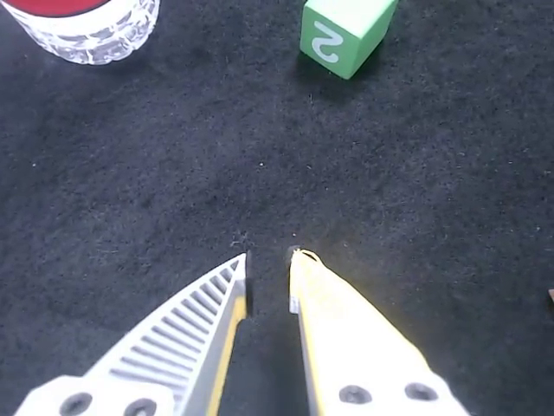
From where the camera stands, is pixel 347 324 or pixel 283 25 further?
pixel 283 25

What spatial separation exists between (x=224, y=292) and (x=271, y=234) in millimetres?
48

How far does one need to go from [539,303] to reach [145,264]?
5.99 inches

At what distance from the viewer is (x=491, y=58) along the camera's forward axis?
17.6cm

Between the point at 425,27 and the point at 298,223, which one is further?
the point at 425,27

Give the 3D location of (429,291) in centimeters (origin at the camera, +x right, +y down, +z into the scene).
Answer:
(6.2, 3.4, 15.2)

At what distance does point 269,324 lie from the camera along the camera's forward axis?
0.148 m

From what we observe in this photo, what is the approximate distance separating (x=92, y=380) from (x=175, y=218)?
0.287 feet

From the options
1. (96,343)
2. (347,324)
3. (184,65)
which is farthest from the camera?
(184,65)

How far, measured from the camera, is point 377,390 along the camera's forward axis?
7.3 cm

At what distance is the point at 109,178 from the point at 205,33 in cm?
7.8

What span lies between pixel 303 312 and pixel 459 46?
14.5 centimetres

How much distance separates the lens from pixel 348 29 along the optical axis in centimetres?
14.9

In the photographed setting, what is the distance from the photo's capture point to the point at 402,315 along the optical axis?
5.88 inches

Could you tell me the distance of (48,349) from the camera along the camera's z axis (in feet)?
0.478

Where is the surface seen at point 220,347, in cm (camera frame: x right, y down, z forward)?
(-1.2, 3.6, 9.8)

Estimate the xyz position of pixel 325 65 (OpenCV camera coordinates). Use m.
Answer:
(0.026, -0.060, 0.173)

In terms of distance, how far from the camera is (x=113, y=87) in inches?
6.77

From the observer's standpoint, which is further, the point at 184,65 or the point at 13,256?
the point at 184,65

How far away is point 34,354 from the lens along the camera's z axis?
0.145m

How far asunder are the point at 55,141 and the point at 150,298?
0.254ft

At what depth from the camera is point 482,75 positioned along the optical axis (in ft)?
0.572

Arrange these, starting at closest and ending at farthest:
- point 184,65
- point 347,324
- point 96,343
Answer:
point 347,324, point 96,343, point 184,65
